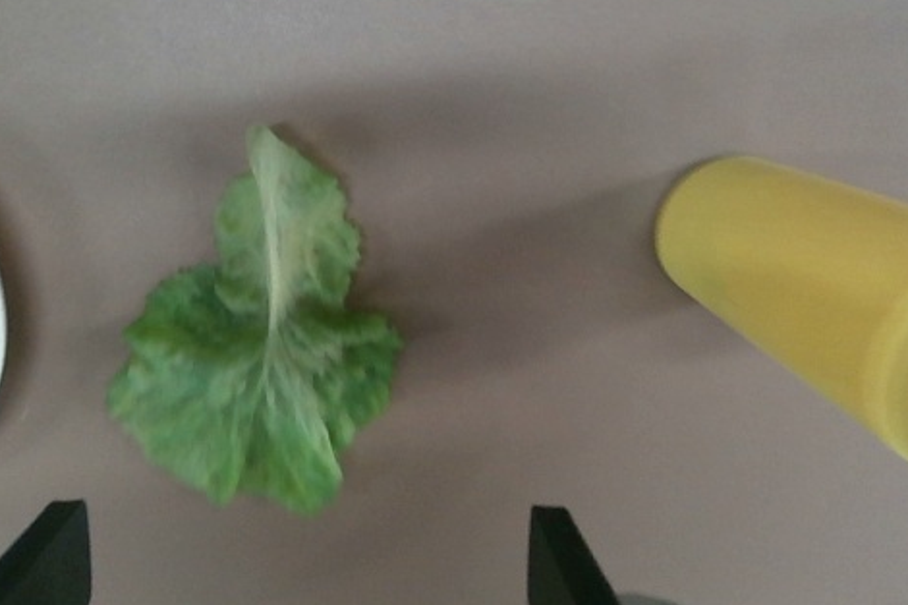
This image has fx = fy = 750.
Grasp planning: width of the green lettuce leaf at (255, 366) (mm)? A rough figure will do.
That'd be about 109 mm.

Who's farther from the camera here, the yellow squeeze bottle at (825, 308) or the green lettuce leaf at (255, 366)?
My answer is the green lettuce leaf.

